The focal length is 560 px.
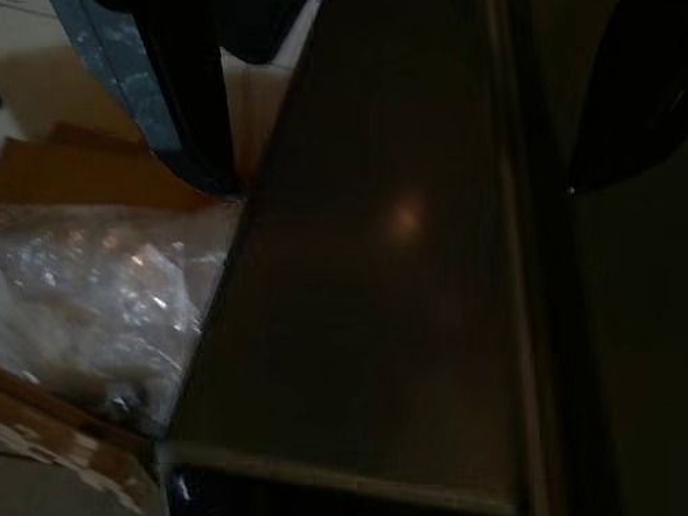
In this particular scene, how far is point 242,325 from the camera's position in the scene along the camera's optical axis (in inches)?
3.32

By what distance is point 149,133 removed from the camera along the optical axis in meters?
0.086

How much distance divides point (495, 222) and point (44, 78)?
908 mm

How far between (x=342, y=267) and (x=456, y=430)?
0.029 m

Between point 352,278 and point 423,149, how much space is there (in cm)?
2.8

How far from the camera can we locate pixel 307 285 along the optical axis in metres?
0.087

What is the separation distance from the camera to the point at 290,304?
0.280 ft

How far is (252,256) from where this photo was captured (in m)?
0.090

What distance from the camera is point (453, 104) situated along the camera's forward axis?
10.0 cm

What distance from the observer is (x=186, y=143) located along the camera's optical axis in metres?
0.084

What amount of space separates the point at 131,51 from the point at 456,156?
5.4cm

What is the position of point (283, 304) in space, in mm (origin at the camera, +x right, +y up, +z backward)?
(-9, -7, -85)

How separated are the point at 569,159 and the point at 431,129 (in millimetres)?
29

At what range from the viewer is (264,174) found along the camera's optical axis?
0.312ft

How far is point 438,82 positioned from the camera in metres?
0.104

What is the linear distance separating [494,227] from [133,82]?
58 millimetres

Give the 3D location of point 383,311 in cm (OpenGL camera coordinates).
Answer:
(0.6, -0.8, -8.4)

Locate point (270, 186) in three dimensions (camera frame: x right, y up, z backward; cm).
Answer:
(-1.3, 1.2, -9.5)
